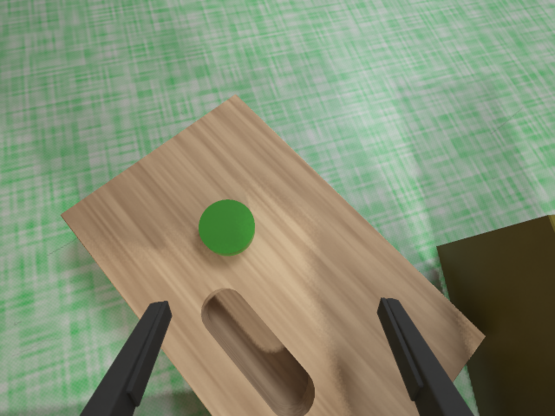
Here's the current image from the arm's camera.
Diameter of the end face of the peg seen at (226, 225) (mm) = 28 mm
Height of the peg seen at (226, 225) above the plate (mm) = 9 mm
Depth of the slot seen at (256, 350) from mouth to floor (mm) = 19 mm
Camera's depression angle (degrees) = 72°
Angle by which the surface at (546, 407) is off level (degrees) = 90°
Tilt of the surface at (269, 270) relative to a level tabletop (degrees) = 0°
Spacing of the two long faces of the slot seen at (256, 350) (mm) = 22 mm
